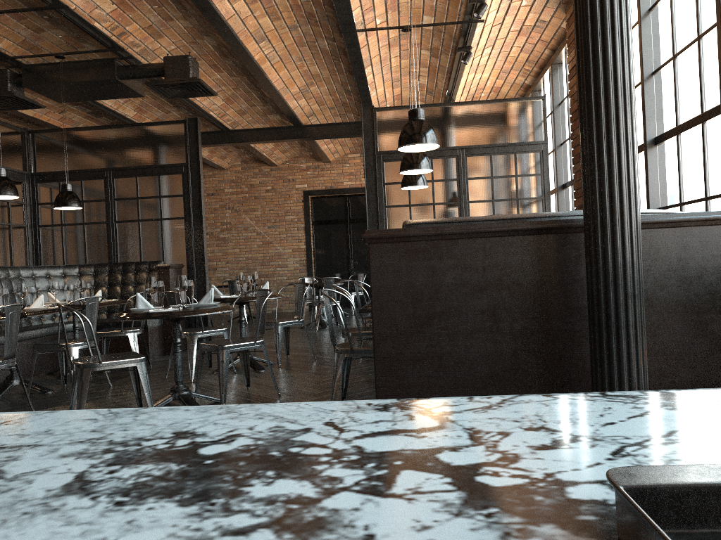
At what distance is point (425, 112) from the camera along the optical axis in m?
8.15

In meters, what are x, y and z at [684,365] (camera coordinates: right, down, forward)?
(1.34, 0.40, 2.58)

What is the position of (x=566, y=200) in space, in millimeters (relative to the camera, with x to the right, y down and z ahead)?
(2570, -874, 7791)

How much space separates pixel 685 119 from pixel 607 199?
2.68 metres

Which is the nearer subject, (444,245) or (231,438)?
(231,438)

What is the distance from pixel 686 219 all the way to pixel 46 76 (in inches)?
269

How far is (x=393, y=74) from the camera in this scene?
8716 millimetres

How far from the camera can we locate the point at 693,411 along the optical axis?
39 centimetres

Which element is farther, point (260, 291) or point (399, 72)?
point (399, 72)

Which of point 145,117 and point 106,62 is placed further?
point 145,117

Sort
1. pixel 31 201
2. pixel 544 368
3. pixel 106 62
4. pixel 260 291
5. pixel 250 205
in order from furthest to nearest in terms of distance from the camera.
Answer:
1. pixel 250 205
2. pixel 31 201
3. pixel 106 62
4. pixel 260 291
5. pixel 544 368

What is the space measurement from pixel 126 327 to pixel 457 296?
5783 mm

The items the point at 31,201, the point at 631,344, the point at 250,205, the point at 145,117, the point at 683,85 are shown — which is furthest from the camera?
the point at 250,205

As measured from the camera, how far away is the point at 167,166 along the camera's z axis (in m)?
8.33

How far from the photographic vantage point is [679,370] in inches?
102

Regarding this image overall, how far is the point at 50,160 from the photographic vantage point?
8474mm

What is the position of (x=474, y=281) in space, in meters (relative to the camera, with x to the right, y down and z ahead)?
(0.48, 0.05, 2.64)

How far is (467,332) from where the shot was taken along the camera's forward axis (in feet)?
8.69

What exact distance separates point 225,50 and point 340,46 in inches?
52.4

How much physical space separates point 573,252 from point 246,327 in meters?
9.25

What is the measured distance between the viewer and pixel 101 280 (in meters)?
7.99

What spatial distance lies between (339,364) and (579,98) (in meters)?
2.40

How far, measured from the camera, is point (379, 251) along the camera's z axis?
2672 mm
